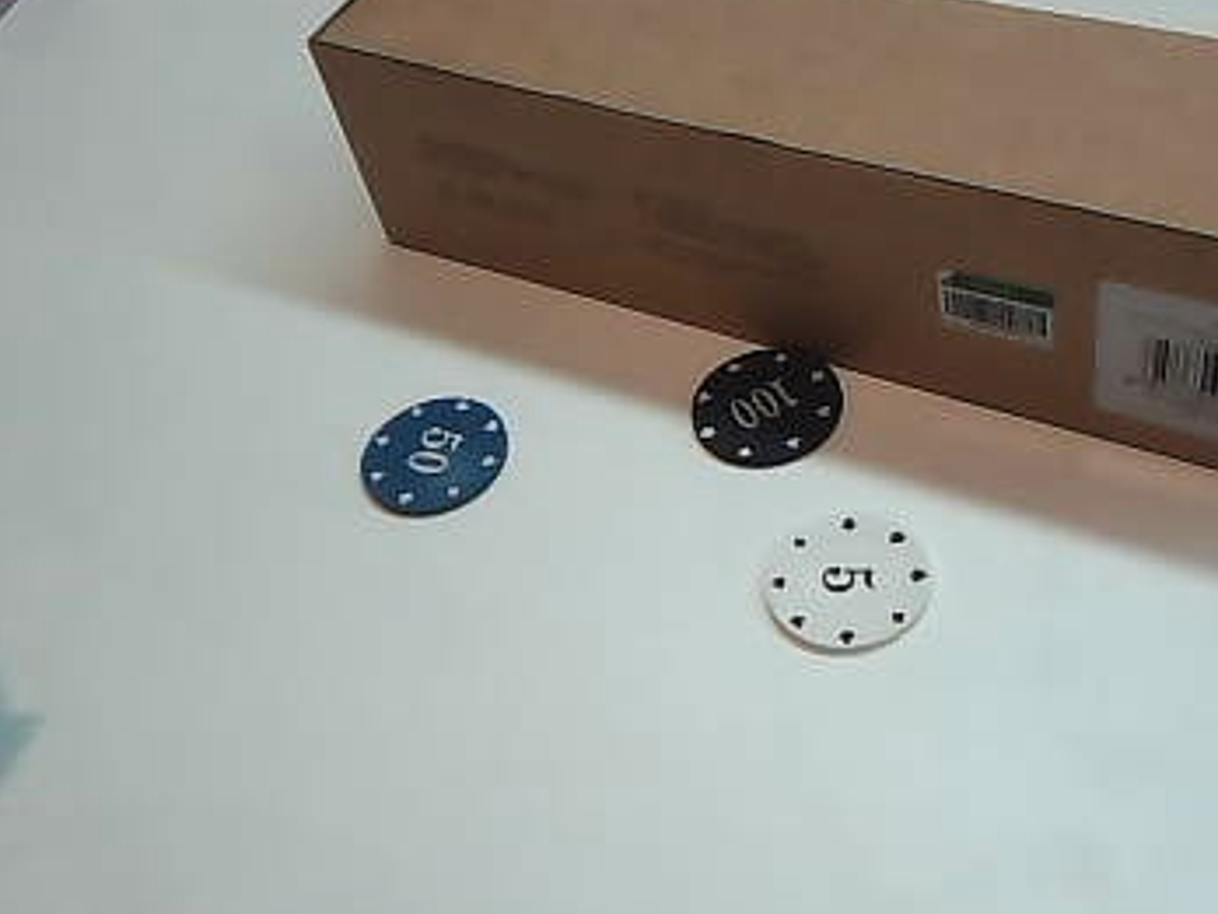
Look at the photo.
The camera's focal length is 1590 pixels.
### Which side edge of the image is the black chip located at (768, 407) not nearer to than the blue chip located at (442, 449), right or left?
left

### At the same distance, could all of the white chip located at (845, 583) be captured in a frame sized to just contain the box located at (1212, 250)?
yes

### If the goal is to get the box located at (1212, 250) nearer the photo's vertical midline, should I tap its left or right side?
right

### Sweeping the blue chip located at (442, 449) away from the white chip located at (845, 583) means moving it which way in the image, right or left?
left

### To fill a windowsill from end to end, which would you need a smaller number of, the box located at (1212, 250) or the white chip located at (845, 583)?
the box

